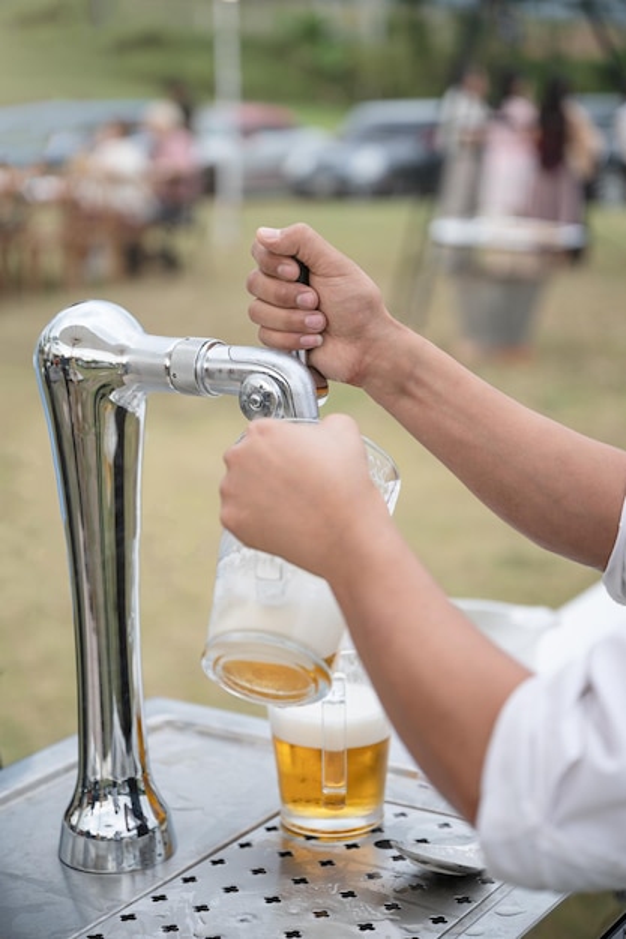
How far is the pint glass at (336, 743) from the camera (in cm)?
92.1
